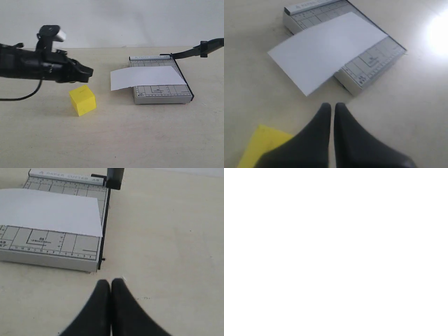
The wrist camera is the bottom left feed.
The depth of the spot at pixel <42, 264> is 398 mm.
Comparing the spot at pixel <221, 172> and the spot at pixel <52, 204>, the smaller distance from the camera belongs to the spot at pixel <52, 204>.
In camera coordinates, the spot at pixel <80, 287> has a depth of 390 mm.
Between the spot at pixel <208, 270> and the spot at pixel <196, 251>, the distance is 46 mm.
In this image, the depth of the spot at pixel <208, 270> is roughly 434 mm.
Relative to the camera, the spot at pixel <196, 251> sits at a depth of 460 mm.
Seen from the camera, the spot at pixel <201, 271> lies at a depth of 432 mm.
